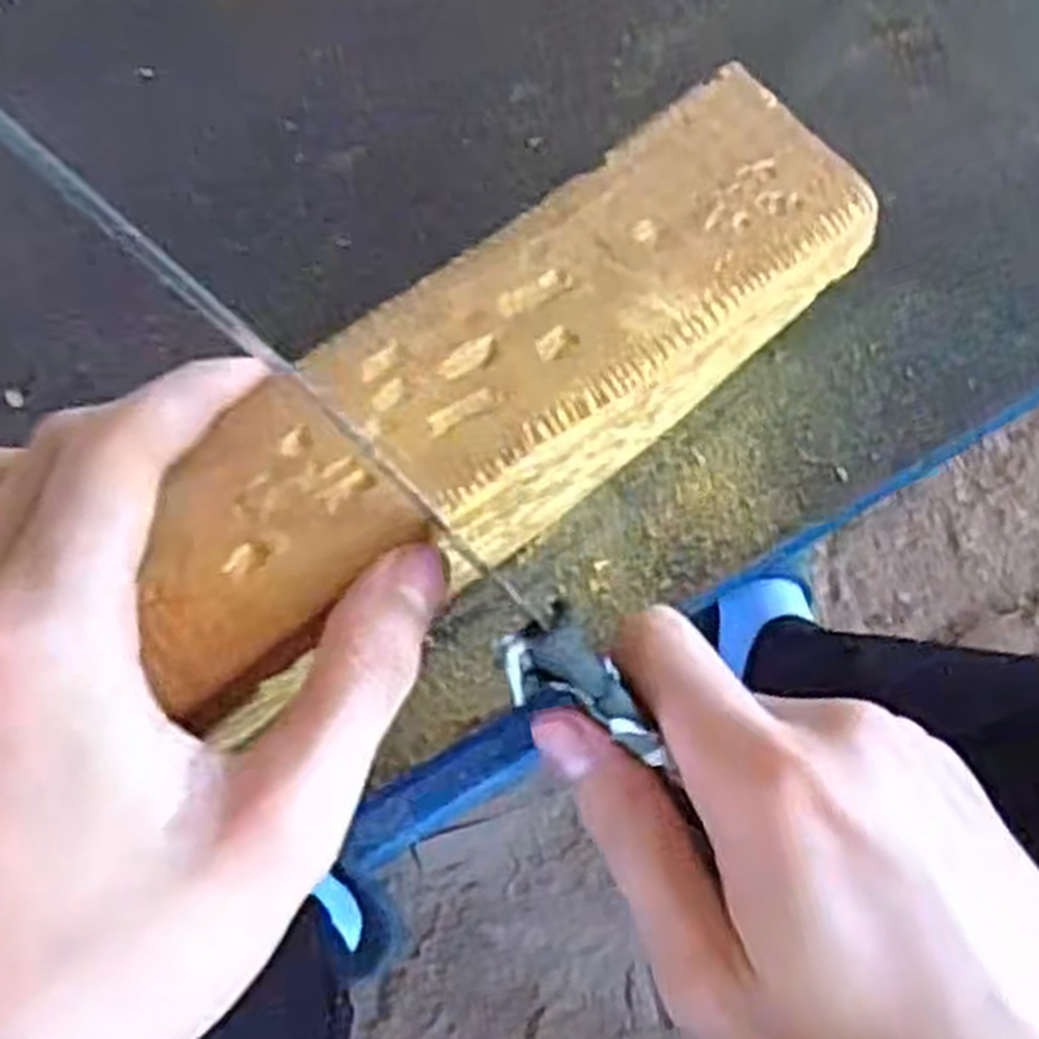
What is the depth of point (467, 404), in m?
0.248
